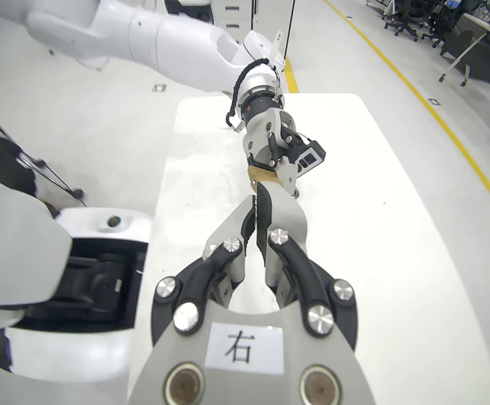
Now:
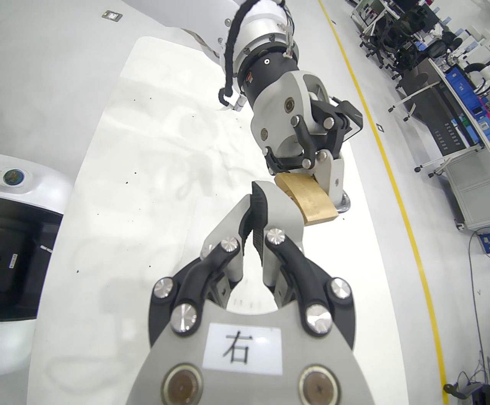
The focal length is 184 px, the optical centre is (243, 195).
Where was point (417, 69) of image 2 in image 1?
[458, 28]
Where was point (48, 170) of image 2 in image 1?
[135, 212]
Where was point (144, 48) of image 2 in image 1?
[185, 108]
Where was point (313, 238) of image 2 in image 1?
[352, 225]
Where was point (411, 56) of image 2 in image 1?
[445, 17]
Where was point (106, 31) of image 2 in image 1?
[157, 101]
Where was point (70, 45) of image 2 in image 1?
[133, 119]
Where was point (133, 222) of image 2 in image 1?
[196, 231]
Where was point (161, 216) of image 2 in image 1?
[215, 224]
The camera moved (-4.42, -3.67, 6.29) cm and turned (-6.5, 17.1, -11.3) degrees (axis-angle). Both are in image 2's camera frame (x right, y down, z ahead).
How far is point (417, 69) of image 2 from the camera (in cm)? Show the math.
Match in image 1: (458, 28)
Lens distortion: too large to triangulate
Estimated depth ~ 305.8 cm
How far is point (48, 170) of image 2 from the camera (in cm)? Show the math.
Match in image 1: (135, 212)
Lens distortion: too large to triangulate
Estimated depth ~ 54.9 cm
